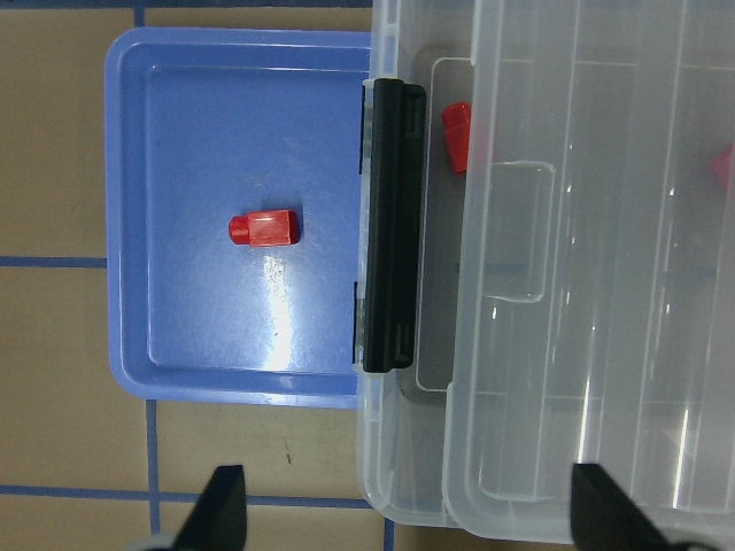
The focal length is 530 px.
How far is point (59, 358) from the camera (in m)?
0.524
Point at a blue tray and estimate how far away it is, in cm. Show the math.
Position in the image: (231, 123)
Endpoints: (224, 400), (238, 30)
Apparent size = √((238 - 224)² + (400 - 30)²) = 370 px
Physical size ≈ 32.9 cm
Depth = focal length · physical size / apparent size = 530 · 32.9 / 370 = 47.1 cm
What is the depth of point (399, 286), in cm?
33.0
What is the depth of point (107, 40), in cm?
48.7
